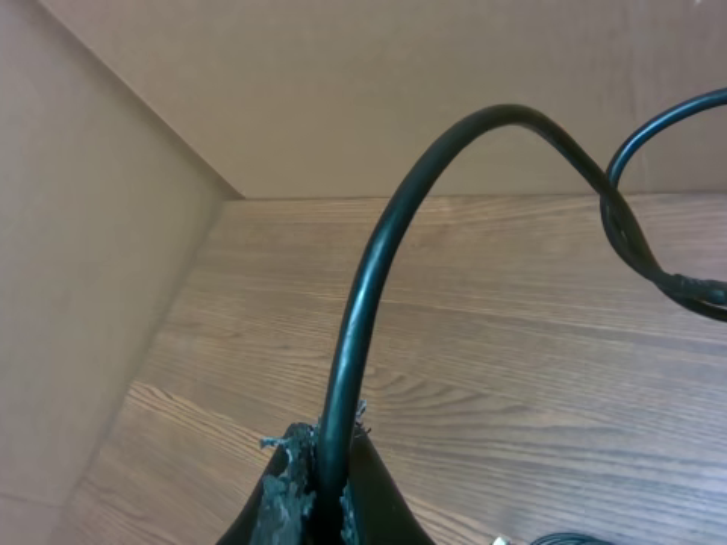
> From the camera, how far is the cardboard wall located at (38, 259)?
72.7 centimetres
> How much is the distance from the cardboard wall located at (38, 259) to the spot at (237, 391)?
37.1 centimetres
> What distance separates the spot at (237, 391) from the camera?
70.3 centimetres
